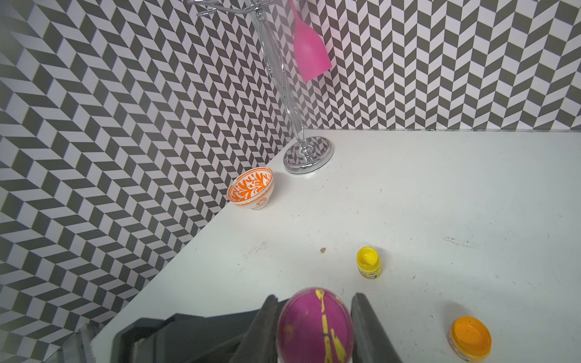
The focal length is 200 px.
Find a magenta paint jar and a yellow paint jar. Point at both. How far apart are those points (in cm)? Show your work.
Magenta paint jar: at (315, 327), depth ≈ 7.5 cm
Yellow paint jar: at (368, 262), depth ≈ 28.8 cm
Offset in the image plane ≈ 9.8 cm
Depth offset = 28.8 − 7.5 = 21.3 cm
Total distance = √(offset in the image plane² + depth offset²) = √(9.8² + 21.3²) = 23.4 cm
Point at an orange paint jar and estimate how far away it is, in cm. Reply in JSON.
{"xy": [469, 337], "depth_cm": 20.1}
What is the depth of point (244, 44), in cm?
56.7
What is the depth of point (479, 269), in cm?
26.2
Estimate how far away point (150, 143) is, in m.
0.428
